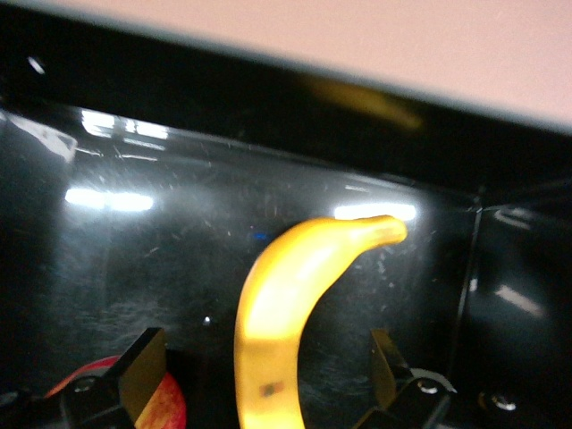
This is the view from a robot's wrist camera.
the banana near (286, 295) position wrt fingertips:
Right 0.9 cm, up 2.5 cm, forward 0.6 cm.
